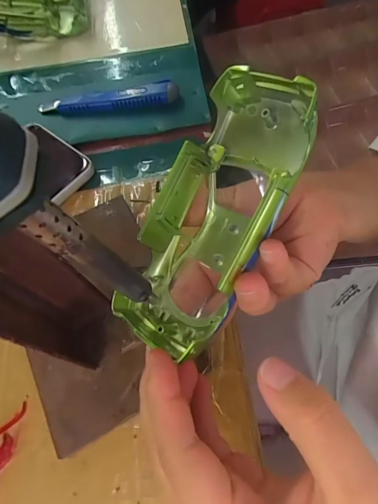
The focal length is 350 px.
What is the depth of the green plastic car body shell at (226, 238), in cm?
16.8
